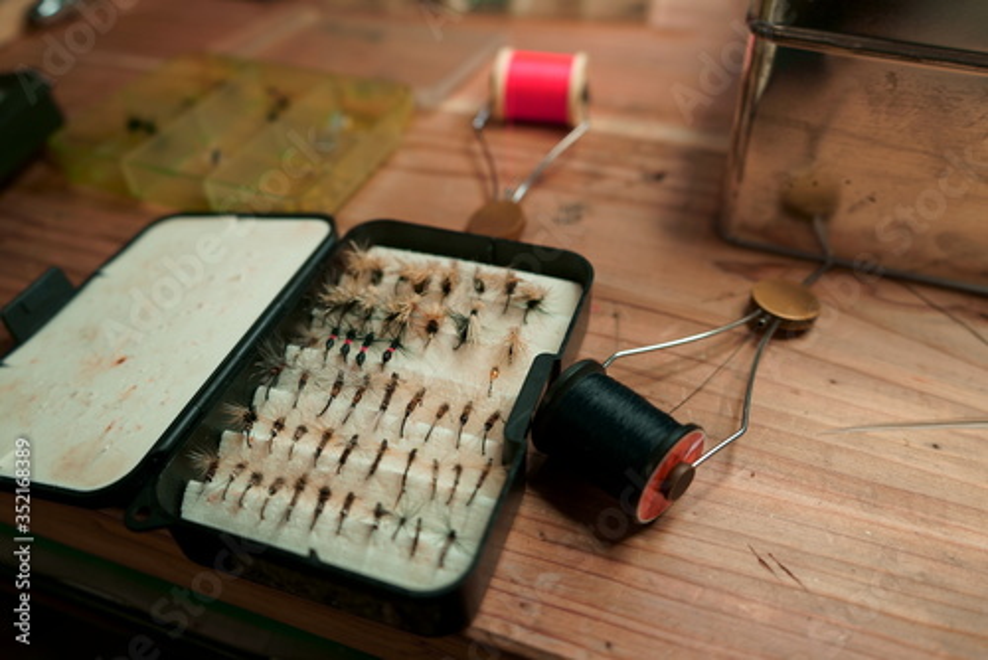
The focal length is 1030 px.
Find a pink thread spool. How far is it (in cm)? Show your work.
Position in the image: (540, 87)
Opposite edges: (491, 82), (587, 93)
Size in pixels = √((587 − 491)² + (93 − 82)²) = 97 px
Actual size ≈ 3.7 cm
Depth = focal length × actual size ÷ size in pixels = 1030 × 3.7 ÷ 97 = 39.3 cm
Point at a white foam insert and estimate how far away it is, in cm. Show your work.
Position in the image: (419, 500)
Opposite edges: (257, 540), (581, 291)
Size in pixels = √((581 − 257)² + (540 − 291)²) = 409 px
Actual size ≈ 10.5 cm
Depth = focal length × actual size ÷ size in pixels = 1030 × 10.5 ÷ 409 = 26.4 cm
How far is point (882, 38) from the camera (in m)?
0.284
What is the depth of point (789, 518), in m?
0.265
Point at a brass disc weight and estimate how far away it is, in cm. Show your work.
Position in the image: (787, 303)
Opposite edges: (751, 289), (819, 315)
Size in pixels = √((819 − 751)² + (315 − 289)²) = 73 px
Actual size ≈ 2.2 cm
Depth = focal length × actual size ÷ size in pixels = 1030 × 2.2 ÷ 73 = 31.0 cm
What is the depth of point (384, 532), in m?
0.253
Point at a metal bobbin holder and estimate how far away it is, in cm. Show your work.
Position in the image: (639, 425)
Opposite edges: (570, 469), (817, 299)
Size in pixels = √((817 − 570)² + (469 − 299)²) = 300 px
Actual size ≈ 7.5 cm
Depth = focal length × actual size ÷ size in pixels = 1030 × 7.5 ÷ 300 = 25.8 cm
